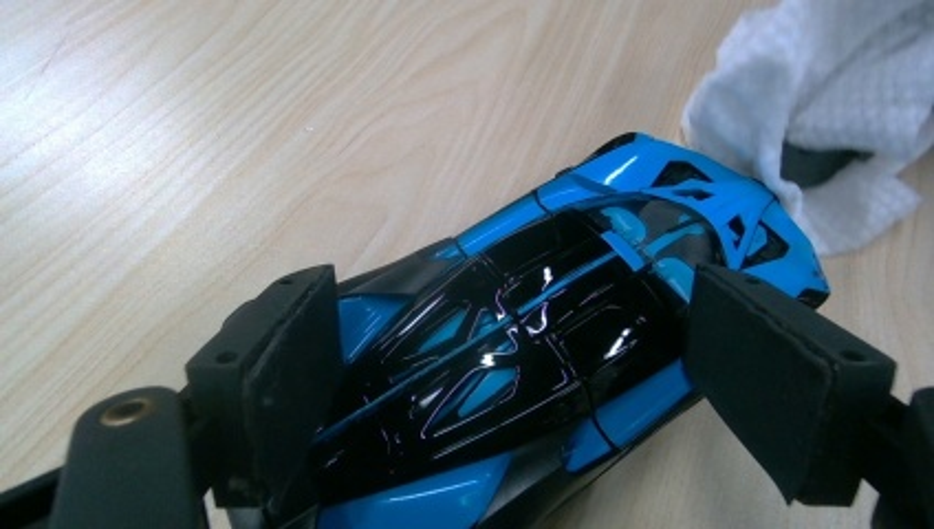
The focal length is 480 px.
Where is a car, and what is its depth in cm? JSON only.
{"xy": [514, 380], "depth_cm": 9.6}
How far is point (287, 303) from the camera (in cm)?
7.7
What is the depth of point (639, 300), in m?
0.099
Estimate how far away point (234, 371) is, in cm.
6.0
